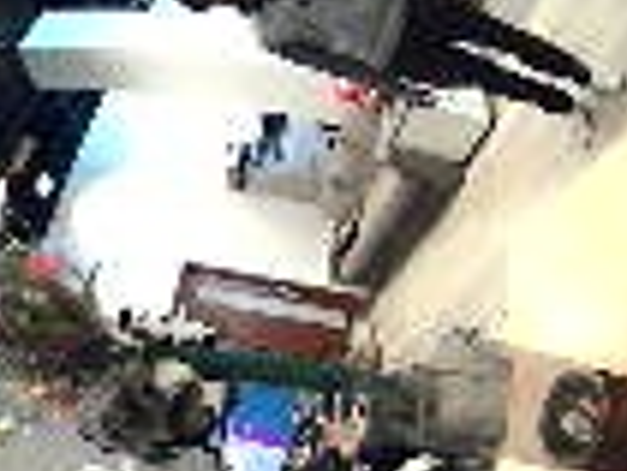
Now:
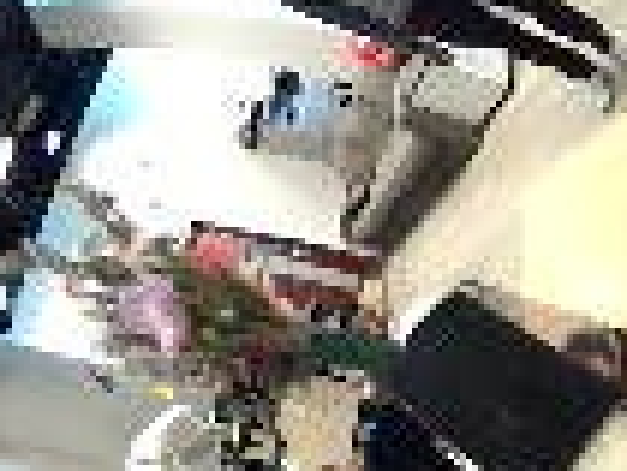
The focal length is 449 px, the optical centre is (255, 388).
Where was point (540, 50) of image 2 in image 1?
[516, 87]
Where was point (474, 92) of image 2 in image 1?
[457, 131]
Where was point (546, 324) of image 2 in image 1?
[531, 370]
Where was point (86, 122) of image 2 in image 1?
[79, 164]
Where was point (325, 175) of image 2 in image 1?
[314, 216]
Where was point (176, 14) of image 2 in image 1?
[166, 60]
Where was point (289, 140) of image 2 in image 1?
[278, 181]
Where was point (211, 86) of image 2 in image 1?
[202, 129]
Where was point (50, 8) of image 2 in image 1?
[44, 53]
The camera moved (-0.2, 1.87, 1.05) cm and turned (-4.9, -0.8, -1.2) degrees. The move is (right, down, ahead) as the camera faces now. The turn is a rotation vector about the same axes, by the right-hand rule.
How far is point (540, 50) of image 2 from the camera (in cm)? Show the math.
In image 1: (516, 87)
Lens distortion: too large to triangulate
Depth by eye ≈ 118.7 cm
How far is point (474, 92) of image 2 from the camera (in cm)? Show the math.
In image 1: (457, 131)
Lens distortion: too large to triangulate
Depth by eye ≈ 221.3 cm
